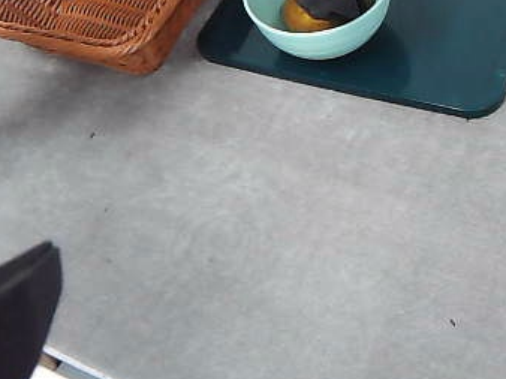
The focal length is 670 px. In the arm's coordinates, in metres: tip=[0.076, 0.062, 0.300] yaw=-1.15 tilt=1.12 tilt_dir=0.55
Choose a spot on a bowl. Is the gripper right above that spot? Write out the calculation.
Bowl: at (268, 18)
Where the gripper would land: below the picture
Error right in the picture ~ -0.095 m
Error up in the picture ~ 0.349 m
Picture right, in the arm's axes = (cos(yaw), sin(yaw)) = (cos(-1.15), sin(-1.15)) = (0.408, -0.913)
Picture up, in the arm's axes = (-sin(yaw), cos(yaw)) = (0.913, 0.408)
Move = error right * picture right + error up * picture up = -0.095 * (0.408, -0.913) + 0.349 * (0.913, 0.408) = (0.280, 0.229) m
Goal = tip + move = (0.076, 0.062) + (0.280, 0.229) = (0.356, 0.291) m
Distance to move = sqrt(0.280**2 + 0.229**2) = 0.362 m
Lined up (within 0.02 m)? 0.362 >= 0.02, so no
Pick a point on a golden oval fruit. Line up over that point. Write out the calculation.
Golden oval fruit: at (304, 12)
Where the gripper would land: below the picture
Error right in the picture ~ -0.064 m
Error up in the picture ~ 0.345 m
Picture right, in the arm's axes = (cos(yaw), sin(yaw)) = (cos(-1.15), sin(-1.15)) = (0.408, -0.913)
Picture up, in the arm's axes = (-sin(yaw), cos(yaw)) = (0.913, 0.408)
Move = error right * picture right + error up * picture up = -0.064 * (0.408, -0.913) + 0.345 * (0.913, 0.408) = (0.289, 0.199) m
Goal = tip + move = (0.076, 0.062) + (0.289, 0.199) = (0.365, 0.261) m
Distance to move = sqrt(0.289**2 + 0.199**2) = 0.351 m
Lined up to begin with (within 0.02 m)? 0.351 >= 0.02, so no
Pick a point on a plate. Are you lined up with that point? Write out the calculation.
Plate: at (461, 42)
Where the gripper would land: below the picture
Error right in the picture ~ 0.051 m
Error up in the picture ~ 0.328 m
Picture right, in the arm's axes = (cos(yaw), sin(yaw)) = (cos(-1.15), sin(-1.15)) = (0.408, -0.913)
Picture up, in the arm's axes = (-sin(yaw), cos(yaw)) = (0.913, 0.408)
Move = error right * picture right + error up * picture up = 0.051 * (0.408, -0.913) + 0.328 * (0.913, 0.408) = (0.320, 0.087) m
Goal = tip + move = (0.076, 0.062) + (0.320, 0.087) = (0.396, 0.149) m
Distance to move = sqrt(0.320**2 + 0.087**2) = 0.332 m
Lined up (within 0.02 m)? 0.332 >= 0.02, so no
